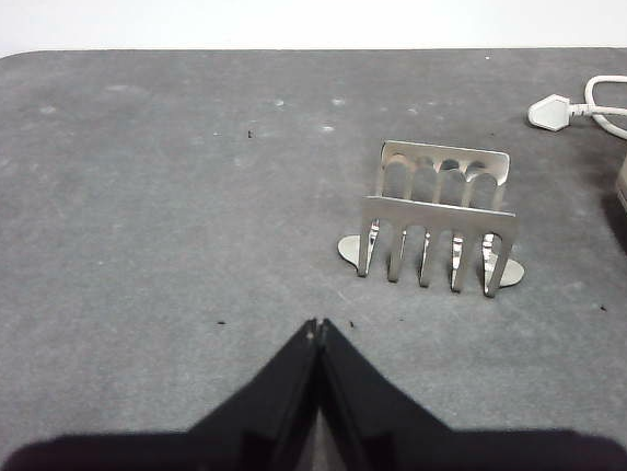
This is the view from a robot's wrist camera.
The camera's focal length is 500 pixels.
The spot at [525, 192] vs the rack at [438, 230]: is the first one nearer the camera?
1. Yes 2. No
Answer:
2
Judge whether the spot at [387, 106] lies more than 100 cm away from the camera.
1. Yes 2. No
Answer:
2
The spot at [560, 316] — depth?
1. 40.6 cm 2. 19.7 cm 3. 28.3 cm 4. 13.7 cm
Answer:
3
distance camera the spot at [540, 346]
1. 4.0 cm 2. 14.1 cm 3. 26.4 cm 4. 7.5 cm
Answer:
3
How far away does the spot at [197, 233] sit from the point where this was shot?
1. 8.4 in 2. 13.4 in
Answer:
2
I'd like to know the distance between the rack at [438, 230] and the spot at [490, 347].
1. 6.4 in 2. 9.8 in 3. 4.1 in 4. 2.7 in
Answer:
4
